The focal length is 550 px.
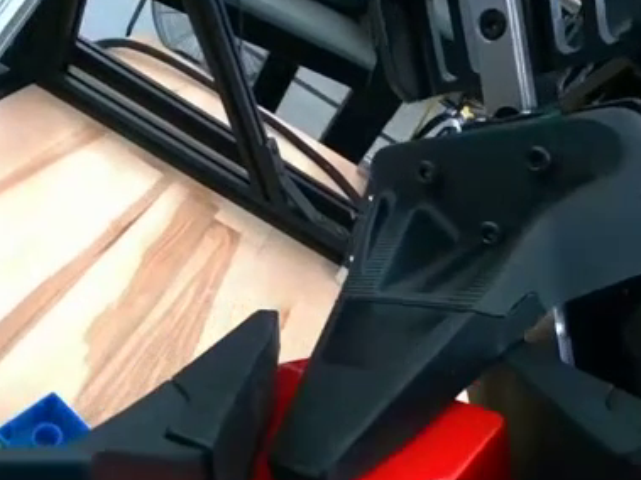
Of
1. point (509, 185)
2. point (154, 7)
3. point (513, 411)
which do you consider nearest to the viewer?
point (513, 411)

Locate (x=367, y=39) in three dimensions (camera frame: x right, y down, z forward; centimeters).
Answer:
(6.5, -27.4, 75.5)

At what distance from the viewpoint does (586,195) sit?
9.5cm

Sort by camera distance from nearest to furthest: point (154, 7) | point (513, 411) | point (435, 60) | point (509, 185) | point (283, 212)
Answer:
point (513, 411) → point (509, 185) → point (435, 60) → point (283, 212) → point (154, 7)

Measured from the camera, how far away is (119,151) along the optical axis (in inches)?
17.93

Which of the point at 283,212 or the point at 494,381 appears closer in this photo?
the point at 494,381

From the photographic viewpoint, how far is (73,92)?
1.507 ft

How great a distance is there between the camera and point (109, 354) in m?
0.33

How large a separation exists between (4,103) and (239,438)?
17.53 inches

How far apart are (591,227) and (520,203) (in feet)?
0.05

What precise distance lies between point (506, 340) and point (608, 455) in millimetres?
31

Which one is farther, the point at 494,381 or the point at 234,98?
the point at 234,98

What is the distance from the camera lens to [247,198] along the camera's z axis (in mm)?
480

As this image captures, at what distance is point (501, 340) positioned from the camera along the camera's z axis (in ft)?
0.30

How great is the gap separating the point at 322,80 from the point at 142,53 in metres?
0.30

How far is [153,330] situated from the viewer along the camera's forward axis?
1.160ft

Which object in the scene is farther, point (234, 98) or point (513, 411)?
point (234, 98)

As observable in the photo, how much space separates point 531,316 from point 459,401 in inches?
0.79

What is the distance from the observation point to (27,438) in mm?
258

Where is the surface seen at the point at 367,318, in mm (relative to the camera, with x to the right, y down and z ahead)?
(8, 14, 96)

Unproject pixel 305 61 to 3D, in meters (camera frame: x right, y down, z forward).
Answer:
(-0.019, -0.232, 0.719)

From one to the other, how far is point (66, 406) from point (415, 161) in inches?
9.21

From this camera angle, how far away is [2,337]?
0.992 ft
